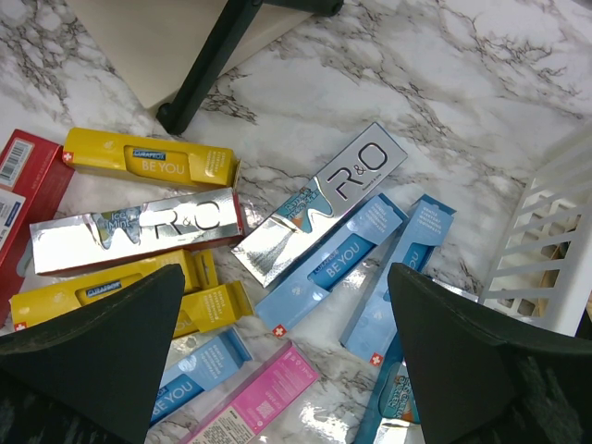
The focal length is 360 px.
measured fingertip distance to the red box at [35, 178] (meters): 0.30
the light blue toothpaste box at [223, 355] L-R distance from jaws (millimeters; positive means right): -60
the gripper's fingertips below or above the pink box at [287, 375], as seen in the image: above
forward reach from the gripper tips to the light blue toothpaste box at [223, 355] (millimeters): 37
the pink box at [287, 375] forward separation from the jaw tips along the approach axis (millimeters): 24
